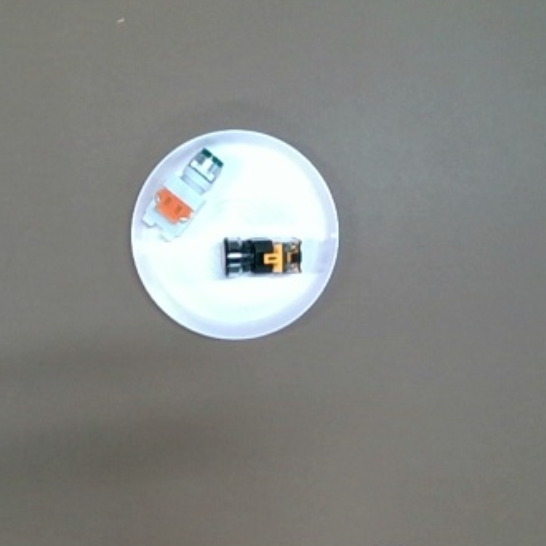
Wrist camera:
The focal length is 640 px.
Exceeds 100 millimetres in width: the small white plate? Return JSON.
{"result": true}

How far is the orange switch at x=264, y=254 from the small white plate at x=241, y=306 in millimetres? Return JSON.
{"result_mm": 63}

